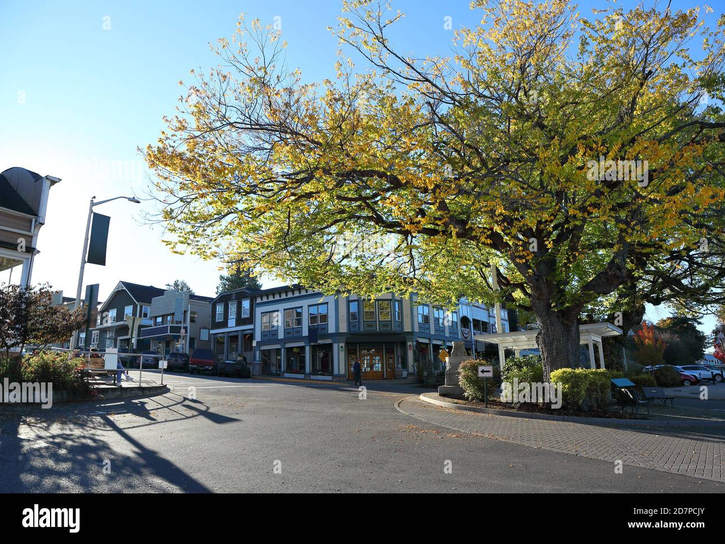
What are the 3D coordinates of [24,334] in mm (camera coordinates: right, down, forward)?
(-8844, 1642, 12018)

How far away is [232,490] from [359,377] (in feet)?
77.2

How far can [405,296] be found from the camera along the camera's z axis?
20.2 meters

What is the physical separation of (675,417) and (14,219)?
21.3 meters

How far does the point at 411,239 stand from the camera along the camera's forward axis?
16.1 metres

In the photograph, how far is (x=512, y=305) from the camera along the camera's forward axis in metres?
17.6

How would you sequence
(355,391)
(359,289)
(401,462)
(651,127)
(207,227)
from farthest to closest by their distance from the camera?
(355,391) → (359,289) → (207,227) → (651,127) → (401,462)

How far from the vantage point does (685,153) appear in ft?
31.1

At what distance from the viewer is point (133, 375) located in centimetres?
2612

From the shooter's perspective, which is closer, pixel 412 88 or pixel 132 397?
pixel 412 88

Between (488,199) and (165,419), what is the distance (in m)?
8.82

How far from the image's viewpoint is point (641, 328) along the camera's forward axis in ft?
178

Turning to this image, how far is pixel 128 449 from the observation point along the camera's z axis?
711 cm

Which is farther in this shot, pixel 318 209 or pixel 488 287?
pixel 488 287

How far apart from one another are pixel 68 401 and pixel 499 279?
14550 millimetres

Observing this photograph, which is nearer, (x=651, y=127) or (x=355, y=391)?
(x=651, y=127)

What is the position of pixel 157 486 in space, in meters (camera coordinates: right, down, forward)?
(-2.36, 2.47, 5.29)

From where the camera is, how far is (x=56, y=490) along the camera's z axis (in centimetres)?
507

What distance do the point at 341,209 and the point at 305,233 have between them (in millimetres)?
1709

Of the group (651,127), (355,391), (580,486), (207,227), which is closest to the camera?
(580,486)

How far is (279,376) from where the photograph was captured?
129ft

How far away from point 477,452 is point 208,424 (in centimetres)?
550

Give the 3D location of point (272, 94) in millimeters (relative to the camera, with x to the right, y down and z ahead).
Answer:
(-2050, -4032, 10418)
